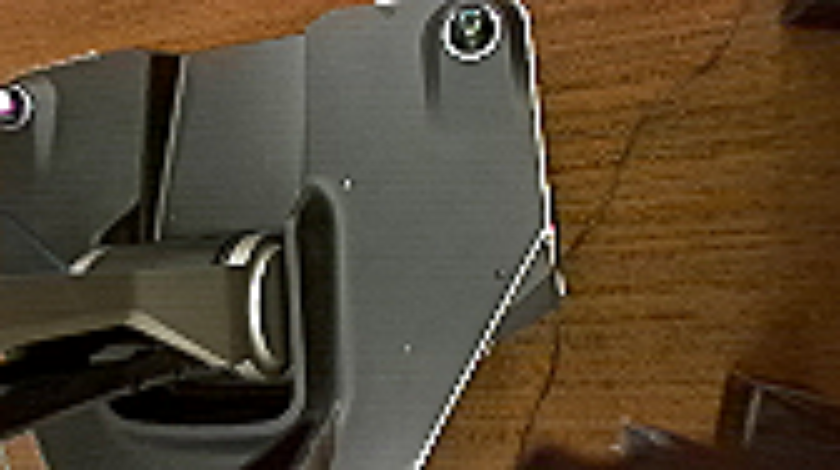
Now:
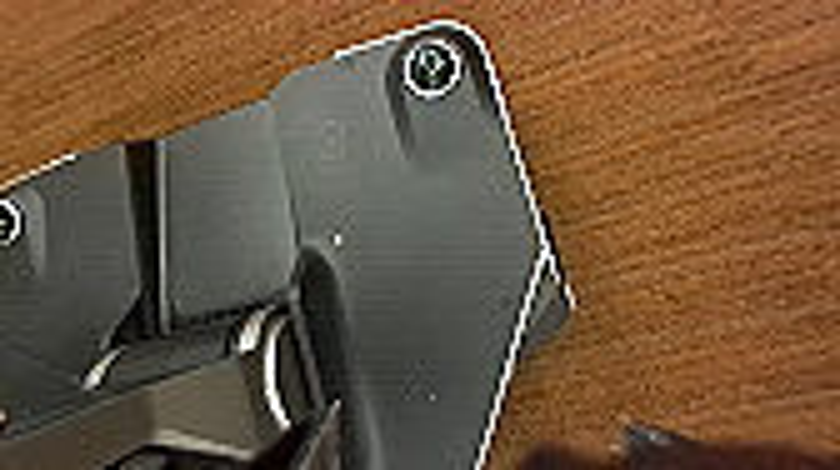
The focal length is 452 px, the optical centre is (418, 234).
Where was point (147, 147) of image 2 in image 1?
[172, 60]
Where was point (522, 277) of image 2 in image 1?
[518, 252]
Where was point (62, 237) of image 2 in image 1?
[71, 131]
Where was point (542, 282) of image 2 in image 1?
[536, 260]
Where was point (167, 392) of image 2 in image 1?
[151, 280]
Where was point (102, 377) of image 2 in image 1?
[87, 269]
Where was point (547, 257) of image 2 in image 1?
[545, 238]
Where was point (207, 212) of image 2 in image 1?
[219, 135]
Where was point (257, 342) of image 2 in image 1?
[247, 260]
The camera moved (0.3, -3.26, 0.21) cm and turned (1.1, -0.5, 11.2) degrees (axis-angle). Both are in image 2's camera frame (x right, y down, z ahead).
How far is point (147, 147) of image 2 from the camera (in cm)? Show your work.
Match in image 1: (172, 60)
Lens distortion: small
Without the rotation = (172, 60) rotated by (-1.1, 0.5, -11.2) degrees = (151, 121)
Shift in y = 121 − 147 = -26 px
Pixels from centre = 121 − 234 = -113 px
Depth = (focal length × move down − pixels from centre × move ahead) ÷ shift = (452 × (-3.26) − (-113) × 0.21) ÷ (-26) = (-1473.52 − (-23.73)) ÷ (-26) = -1449.79 ÷ (-26) = 55.8 cm
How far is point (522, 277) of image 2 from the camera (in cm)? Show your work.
Match in image 1: (518, 252)
Lens distortion: small
Without the rotation = (518, 252) rotated by (-1.1, 0.5, -11.2) degrees = (525, 240)
Shift in y = 240 − 277 = -37 px
Pixels from centre = 240 − 234 = 6 px
Depth = (focal length × move down − pixels from centre × move ahead) ÷ shift = (452 × (-3.26) − 6 × 0.21) ÷ (-37) = (-1473.52 − 1.26) ÷ (-37) = -1474.78 ÷ (-37) = 39.9 cm
